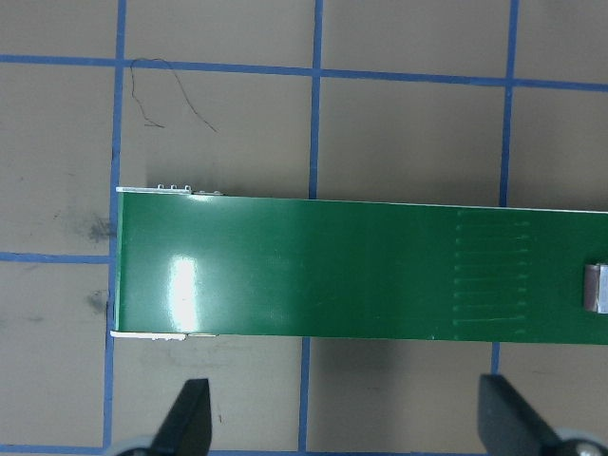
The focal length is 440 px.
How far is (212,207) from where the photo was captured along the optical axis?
48.0 centimetres

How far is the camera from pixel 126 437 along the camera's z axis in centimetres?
54.5

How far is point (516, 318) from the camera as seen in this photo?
0.490m

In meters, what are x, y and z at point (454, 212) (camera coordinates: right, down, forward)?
(0.163, -0.017, 0.488)

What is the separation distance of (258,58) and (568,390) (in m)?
0.581

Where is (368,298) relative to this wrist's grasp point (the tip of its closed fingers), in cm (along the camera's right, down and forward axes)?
(5.4, 2.1, 32.5)

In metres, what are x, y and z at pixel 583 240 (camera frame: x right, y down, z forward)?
(0.309, 0.015, 0.492)

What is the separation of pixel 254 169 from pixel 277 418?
0.314 metres

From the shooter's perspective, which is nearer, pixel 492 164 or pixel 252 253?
pixel 252 253

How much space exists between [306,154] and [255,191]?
79 mm

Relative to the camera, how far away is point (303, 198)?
21.68 inches

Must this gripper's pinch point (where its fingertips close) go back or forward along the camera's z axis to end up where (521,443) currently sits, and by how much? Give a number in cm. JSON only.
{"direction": "back", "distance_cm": 4.5}

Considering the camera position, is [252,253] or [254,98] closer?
[252,253]

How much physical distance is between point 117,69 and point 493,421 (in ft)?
1.841

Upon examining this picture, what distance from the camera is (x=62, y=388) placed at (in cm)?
54.1

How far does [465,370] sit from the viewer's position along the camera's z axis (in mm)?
561

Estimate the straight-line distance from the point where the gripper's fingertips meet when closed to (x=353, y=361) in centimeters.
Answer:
41.2

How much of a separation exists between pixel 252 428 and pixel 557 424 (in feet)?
1.288

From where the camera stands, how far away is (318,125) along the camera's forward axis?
1.807ft

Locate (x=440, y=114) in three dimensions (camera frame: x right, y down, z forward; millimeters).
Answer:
(167, -143, 557)

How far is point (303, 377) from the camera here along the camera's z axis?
553mm

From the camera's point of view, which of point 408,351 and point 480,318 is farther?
point 408,351

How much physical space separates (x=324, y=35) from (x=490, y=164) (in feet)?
0.873

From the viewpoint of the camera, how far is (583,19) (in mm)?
562

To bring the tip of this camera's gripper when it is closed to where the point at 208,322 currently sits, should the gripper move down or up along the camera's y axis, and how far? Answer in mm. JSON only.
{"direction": "down", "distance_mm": 46}
